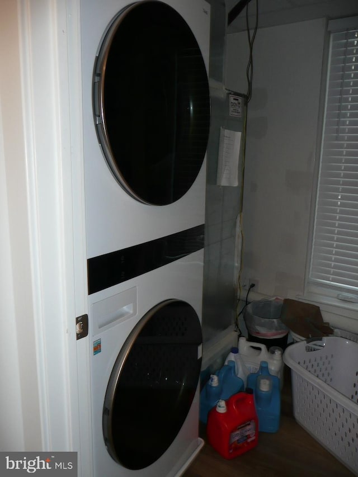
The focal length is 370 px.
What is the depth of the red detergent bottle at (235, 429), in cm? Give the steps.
Opposite edges: (232, 395), (232, 459)
True size ≈ 28.0 cm
Size in pixels = 459 - 395 = 64 px
Distance from the camera = focal length * true size / size in pixels = 370 * 28.0 / 64 = 161.9 cm
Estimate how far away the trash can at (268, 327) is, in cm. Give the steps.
Opposite edges: (267, 298), (268, 349)
True size ≈ 30.5 cm
Size in pixels = sqrt((268 - 267)^2 + (349 - 298)^2) = 51 px
Distance from the camera = focal length * true size / size in pixels = 370 * 30.5 / 51 = 221.3 cm
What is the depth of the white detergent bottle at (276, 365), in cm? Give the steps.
Opposite edges: (280, 347), (280, 388)
True size ≈ 21.8 cm
Size in pixels = 388 - 347 = 41 px
Distance from the camera = focal length * true size / size in pixels = 370 * 21.8 / 41 = 196.7 cm
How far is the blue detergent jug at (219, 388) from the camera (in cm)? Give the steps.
Opposite edges: (199, 419), (242, 380)
True size ≈ 28.2 cm
Size in pixels = sqrt((242 - 199)^2 + (419 - 380)^2) = 58 px
Distance from the camera = focal length * true size / size in pixels = 370 * 28.2 / 58 = 179.9 cm
